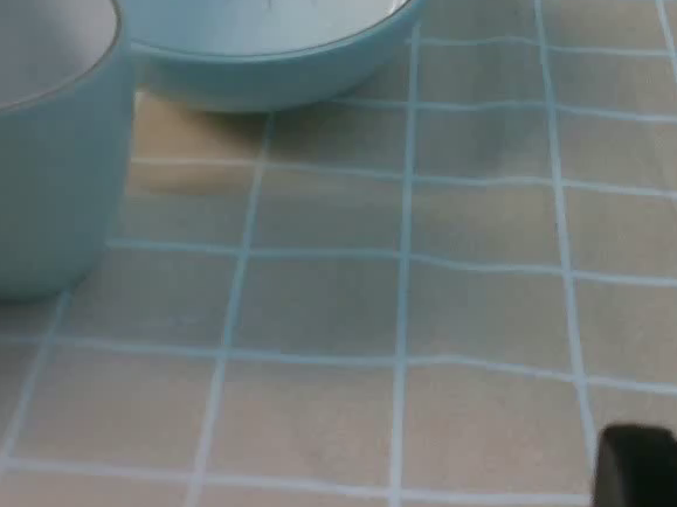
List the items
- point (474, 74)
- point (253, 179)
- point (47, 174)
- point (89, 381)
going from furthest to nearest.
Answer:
point (474, 74)
point (253, 179)
point (89, 381)
point (47, 174)

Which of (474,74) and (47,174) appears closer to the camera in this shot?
(47,174)

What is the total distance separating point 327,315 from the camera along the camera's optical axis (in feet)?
0.975

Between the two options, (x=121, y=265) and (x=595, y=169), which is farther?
(x=595, y=169)

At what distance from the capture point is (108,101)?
0.260m

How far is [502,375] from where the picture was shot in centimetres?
28.2

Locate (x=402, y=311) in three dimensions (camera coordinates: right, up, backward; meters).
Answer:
(0.018, -0.016, -0.299)

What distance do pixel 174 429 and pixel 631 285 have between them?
13.6cm

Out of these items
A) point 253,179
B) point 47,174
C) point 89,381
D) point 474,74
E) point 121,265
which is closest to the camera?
point 47,174

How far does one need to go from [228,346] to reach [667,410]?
0.384ft

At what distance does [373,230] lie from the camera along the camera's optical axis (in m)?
0.322

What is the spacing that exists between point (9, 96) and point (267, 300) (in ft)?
0.301

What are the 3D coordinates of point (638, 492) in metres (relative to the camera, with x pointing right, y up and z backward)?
(0.027, -0.021, -0.094)

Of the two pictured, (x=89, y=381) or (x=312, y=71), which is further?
(x=312, y=71)

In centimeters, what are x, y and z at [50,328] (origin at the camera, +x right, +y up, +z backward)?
(-7.9, -2.1, -29.3)

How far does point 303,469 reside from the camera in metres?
0.262

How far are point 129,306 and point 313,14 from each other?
15.5cm

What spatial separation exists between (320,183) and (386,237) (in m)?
0.031

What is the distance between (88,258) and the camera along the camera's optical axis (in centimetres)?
29.6

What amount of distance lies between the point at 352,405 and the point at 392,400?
11mm

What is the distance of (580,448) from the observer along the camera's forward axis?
0.267 metres

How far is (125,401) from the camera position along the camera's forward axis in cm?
27.6

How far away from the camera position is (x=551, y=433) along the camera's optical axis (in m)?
0.269
